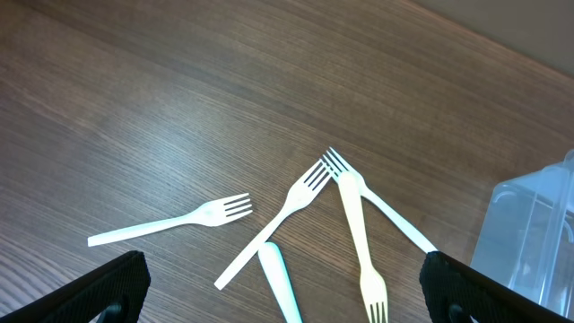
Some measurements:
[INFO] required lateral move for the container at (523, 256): right
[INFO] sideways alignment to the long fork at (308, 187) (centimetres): 2 right
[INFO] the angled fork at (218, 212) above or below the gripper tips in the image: above
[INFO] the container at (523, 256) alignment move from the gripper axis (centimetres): 22 right, 12 down
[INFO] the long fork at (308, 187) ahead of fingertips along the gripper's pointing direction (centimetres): 21
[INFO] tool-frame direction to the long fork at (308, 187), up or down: down
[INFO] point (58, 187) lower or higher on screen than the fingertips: higher
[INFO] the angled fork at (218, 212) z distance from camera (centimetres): 31
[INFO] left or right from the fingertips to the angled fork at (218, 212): left
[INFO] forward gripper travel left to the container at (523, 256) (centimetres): 13
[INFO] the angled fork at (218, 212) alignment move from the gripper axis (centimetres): 7 left, 11 down
